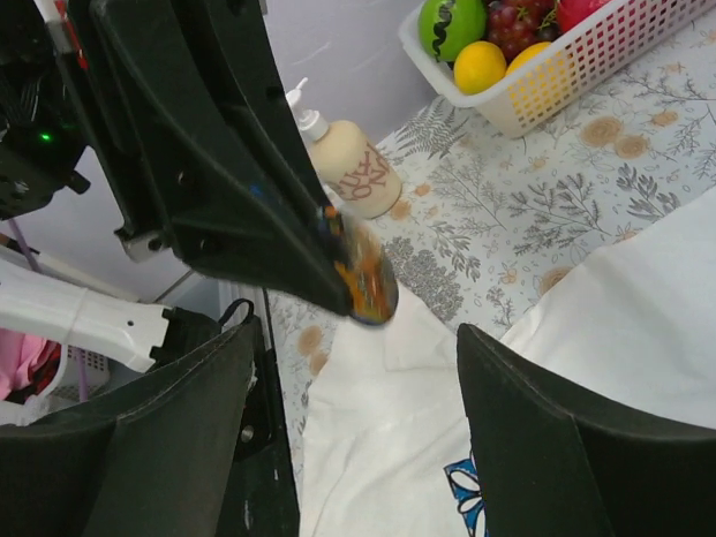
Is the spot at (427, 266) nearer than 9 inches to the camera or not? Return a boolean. false
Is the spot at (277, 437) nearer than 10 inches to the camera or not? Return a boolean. false
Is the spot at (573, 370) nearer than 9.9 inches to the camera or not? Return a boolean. false
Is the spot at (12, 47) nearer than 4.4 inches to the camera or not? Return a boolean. false
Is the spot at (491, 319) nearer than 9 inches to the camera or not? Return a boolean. false
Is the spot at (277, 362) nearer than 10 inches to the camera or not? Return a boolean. false
